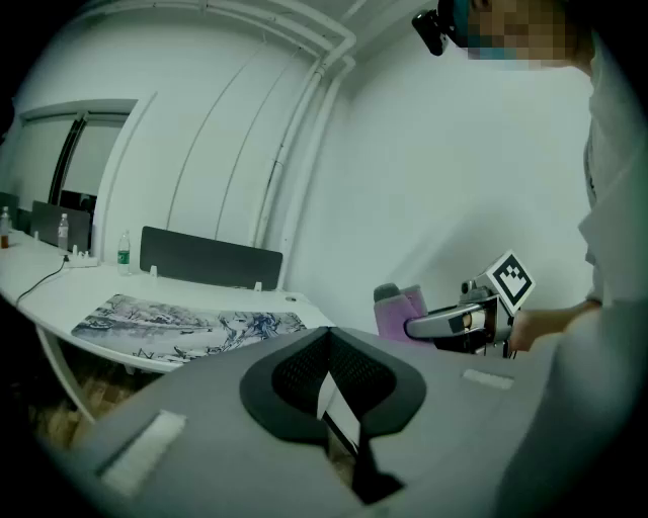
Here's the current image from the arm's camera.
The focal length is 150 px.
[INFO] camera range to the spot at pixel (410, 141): 62.6 centimeters
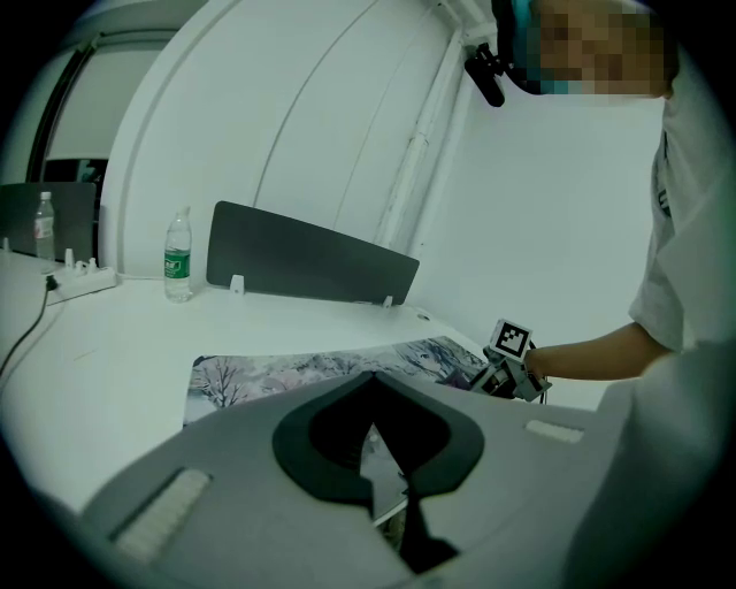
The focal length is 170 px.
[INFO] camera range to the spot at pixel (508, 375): 25.0 centimeters
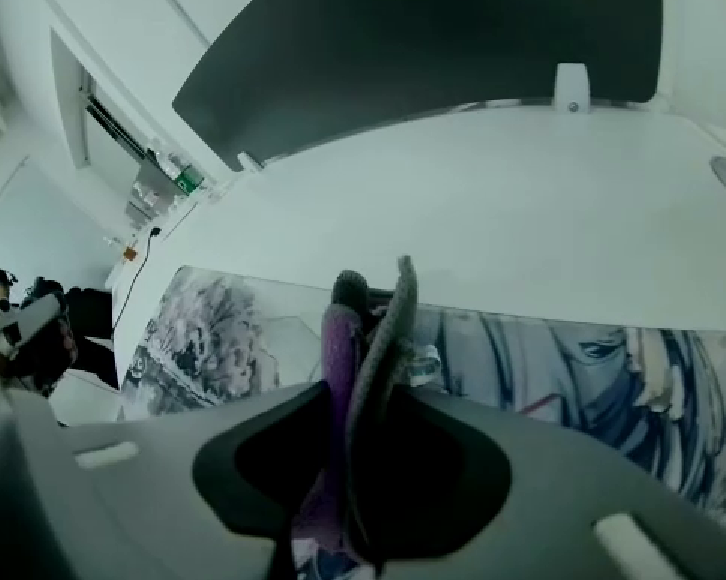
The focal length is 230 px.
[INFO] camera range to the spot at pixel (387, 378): 8.0 centimeters
